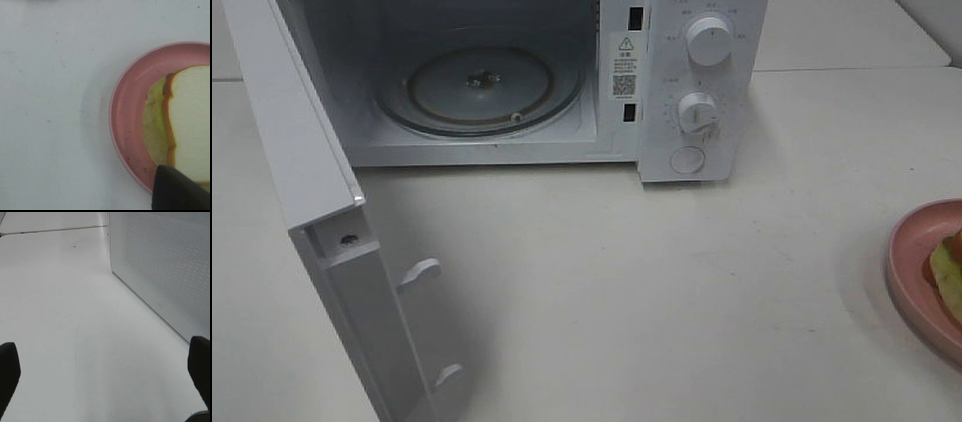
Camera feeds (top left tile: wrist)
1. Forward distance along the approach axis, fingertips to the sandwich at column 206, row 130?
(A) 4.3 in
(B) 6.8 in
B
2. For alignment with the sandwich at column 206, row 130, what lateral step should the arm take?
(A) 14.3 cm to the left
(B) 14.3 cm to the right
B
